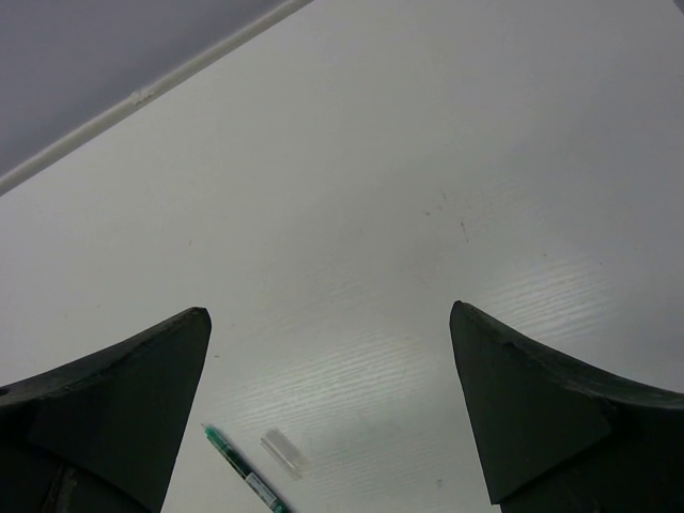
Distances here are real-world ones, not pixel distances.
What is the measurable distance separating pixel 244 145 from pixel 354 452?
303 mm

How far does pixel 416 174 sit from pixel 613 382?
289mm

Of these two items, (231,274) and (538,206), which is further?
(231,274)

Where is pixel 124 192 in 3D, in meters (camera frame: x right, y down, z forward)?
(-0.247, -0.075, 0.473)

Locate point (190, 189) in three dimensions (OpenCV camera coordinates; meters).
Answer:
(-0.159, -0.073, 0.438)

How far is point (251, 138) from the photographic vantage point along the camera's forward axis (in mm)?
424

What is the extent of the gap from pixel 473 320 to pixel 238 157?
35.3 cm

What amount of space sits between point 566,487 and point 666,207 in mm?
287

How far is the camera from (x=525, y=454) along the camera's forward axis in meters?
0.091

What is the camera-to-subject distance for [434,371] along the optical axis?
31.6cm

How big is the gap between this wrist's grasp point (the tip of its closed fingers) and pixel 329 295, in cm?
21.0

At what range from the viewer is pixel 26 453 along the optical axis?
0.064 metres

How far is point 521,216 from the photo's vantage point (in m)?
0.318

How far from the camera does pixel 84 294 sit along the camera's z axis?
46.1 centimetres

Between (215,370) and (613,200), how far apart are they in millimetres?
350

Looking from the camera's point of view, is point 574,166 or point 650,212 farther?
point 574,166

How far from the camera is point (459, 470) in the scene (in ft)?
0.970

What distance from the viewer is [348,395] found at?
0.335 metres

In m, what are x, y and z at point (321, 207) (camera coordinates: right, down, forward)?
(-0.021, -0.046, 0.379)

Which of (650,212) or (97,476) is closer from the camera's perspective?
(97,476)

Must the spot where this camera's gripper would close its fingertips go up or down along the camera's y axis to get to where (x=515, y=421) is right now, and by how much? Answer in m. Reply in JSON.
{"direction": "down", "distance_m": 0.018}

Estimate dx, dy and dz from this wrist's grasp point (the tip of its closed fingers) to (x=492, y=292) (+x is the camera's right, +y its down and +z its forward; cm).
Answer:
(11.5, 0.5, 16.4)

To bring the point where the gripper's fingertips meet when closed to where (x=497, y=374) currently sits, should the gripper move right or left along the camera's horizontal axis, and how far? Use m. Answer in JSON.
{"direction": "right", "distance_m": 0.044}

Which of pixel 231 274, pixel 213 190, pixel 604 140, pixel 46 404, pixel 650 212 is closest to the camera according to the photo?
pixel 46 404

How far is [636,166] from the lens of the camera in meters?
0.297

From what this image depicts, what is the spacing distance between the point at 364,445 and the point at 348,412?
0.089 feet

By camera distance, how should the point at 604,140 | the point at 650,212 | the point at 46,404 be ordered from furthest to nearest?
the point at 604,140 > the point at 650,212 > the point at 46,404
